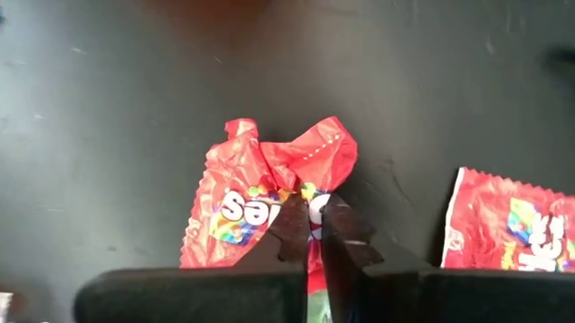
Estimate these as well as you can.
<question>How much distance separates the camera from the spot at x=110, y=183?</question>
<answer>16.8 cm</answer>
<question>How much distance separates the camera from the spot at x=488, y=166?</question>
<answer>14.0 cm</answer>
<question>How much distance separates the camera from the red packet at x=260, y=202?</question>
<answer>11.1 cm</answer>
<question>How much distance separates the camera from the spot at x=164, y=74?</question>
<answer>16.0 cm</answer>
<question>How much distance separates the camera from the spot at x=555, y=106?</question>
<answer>13.4 cm</answer>
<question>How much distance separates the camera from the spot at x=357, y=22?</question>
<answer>14.5 cm</answer>
